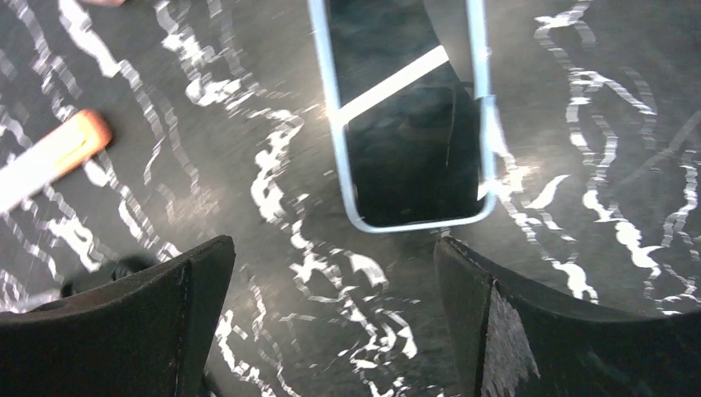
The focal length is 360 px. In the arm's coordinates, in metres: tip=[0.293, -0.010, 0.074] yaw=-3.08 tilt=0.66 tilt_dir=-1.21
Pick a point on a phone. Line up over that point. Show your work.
Phone: pixel (402, 47)
Spot straight below the gripper: (357, 210)
Offset right in the picture ≈ 0.023 m
Offset up in the picture ≈ 0.085 m
Picture right, in the arm's axes = (cos(yaw), sin(yaw)) = (cos(-3.08), sin(-3.08)) = (-0.998, -0.062)
Picture up, in the arm's axes = (-sin(yaw), cos(yaw)) = (0.062, -0.998)
Move = offset right × picture right + offset up × picture up = 0.023 × (-0.998, -0.062) + 0.085 × (0.062, -0.998) = (-0.018, -0.086) m
Target = tip + move = (0.293, -0.010) + (-0.018, -0.086) = (0.275, -0.096) m
Distance to move = √((-0.018)² + (-0.086)²) = 0.088 m
Lined up already (within 0.02 m)? 0.088 ≥ 0.02, so no
